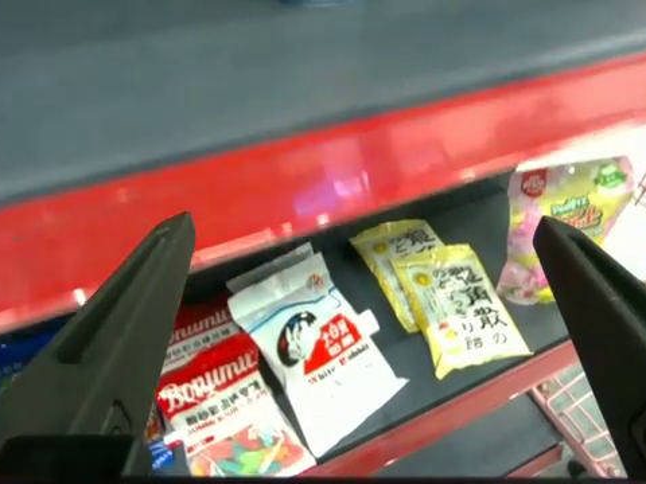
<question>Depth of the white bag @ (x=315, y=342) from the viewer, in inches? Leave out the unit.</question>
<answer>21.4</answer>
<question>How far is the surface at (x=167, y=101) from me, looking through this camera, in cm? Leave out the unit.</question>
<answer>20.5</answer>
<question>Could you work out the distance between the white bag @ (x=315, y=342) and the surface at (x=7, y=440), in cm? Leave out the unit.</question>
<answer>48.9</answer>
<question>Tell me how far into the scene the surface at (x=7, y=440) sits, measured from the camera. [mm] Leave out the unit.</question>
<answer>65</answer>
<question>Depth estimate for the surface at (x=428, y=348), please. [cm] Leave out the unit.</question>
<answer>57.8</answer>
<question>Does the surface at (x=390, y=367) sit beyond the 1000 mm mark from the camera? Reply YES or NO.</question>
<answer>NO</answer>
